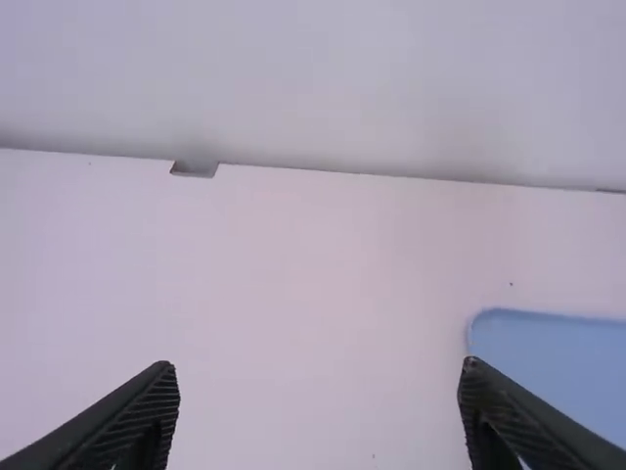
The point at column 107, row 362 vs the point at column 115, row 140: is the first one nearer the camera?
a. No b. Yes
b
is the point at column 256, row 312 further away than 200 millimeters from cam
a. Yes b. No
a
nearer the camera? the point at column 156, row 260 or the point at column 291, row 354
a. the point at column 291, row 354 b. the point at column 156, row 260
a
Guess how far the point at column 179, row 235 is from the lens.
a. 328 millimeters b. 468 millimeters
b
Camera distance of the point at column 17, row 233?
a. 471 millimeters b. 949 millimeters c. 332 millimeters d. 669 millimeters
a
